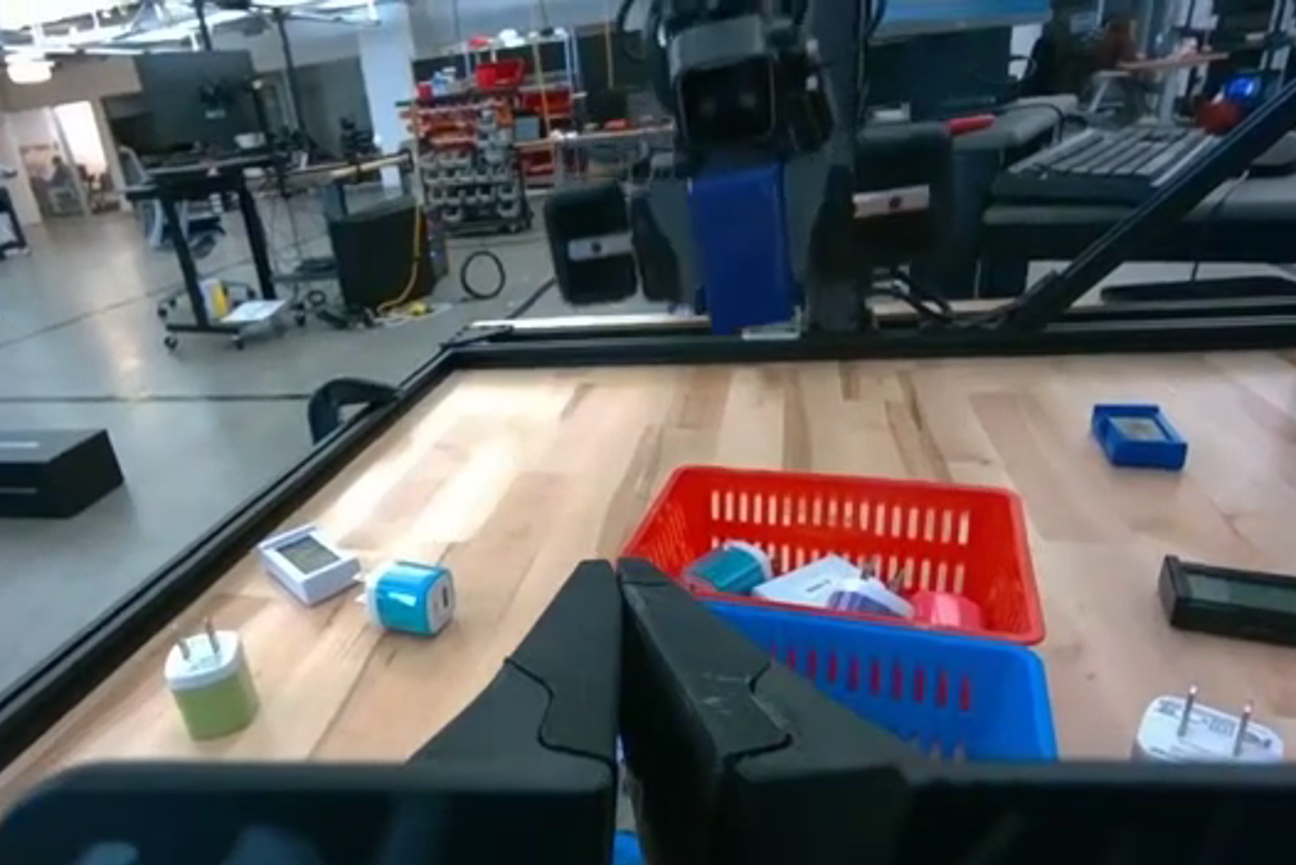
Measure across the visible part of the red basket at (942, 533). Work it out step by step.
Physical size ~ 15.5 cm
Opposite edges: (657, 497), (1034, 571)
Size in the image = sqrt((1034 - 657)**2 + (571 - 497)**2) = 384 px
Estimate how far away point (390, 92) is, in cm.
498.7
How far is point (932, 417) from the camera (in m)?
0.56
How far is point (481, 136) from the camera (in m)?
4.99
